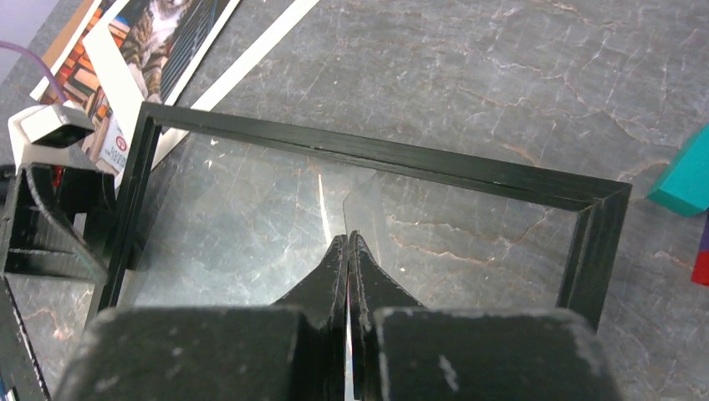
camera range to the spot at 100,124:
0.491 metres.
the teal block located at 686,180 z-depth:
0.215 metres.
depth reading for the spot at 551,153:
0.269 metres.
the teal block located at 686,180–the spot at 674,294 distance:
0.072 metres.
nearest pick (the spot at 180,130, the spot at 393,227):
The spot at 393,227.
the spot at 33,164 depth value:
0.320 metres.
